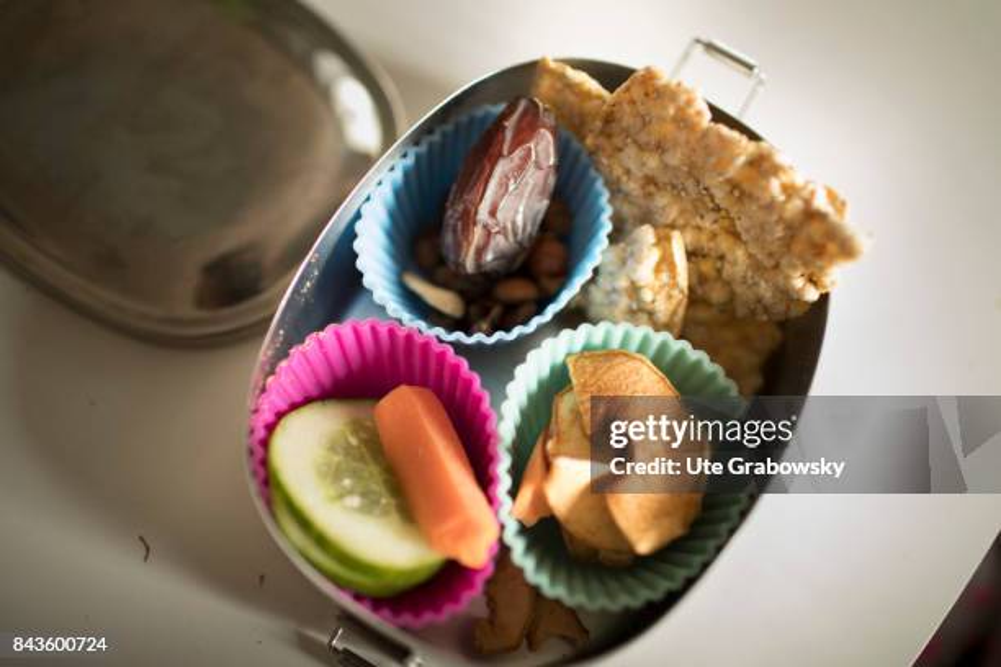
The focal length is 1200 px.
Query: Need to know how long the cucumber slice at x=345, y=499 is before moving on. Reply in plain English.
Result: 4.6 cm or so.
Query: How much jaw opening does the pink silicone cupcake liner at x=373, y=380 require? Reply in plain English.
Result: Something like 7.3 cm.
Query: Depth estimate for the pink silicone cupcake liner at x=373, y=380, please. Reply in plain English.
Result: 29.7 cm or so.
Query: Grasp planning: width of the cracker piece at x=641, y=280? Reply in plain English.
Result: It's about 2.6 cm across.
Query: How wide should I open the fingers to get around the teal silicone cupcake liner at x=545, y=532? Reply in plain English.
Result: 6.6 cm wide.
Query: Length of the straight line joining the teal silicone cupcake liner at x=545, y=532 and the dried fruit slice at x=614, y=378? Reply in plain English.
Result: I get 4.3 cm.
